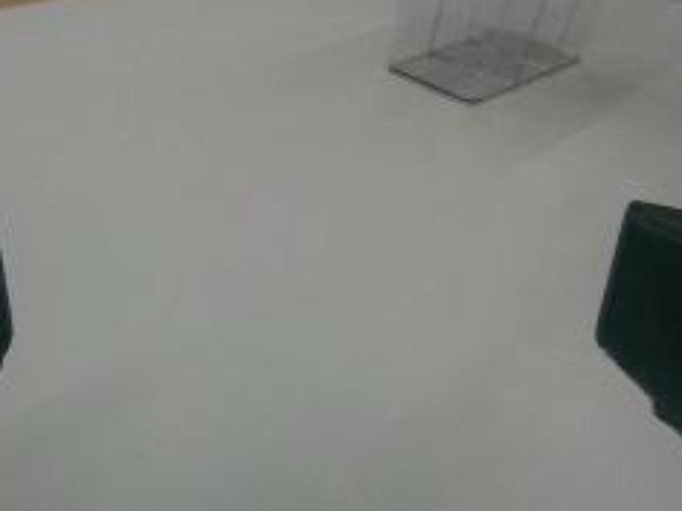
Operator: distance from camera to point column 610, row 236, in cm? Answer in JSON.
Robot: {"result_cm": 26.1}
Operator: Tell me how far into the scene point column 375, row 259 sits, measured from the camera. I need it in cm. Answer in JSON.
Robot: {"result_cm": 22.6}
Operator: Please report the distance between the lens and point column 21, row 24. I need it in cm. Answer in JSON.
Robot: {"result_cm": 35.6}
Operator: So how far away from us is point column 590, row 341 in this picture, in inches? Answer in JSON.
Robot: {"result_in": 8.2}
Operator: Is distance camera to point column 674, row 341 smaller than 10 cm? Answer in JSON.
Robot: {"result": true}
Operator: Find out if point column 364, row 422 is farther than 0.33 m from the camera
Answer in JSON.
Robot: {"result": false}
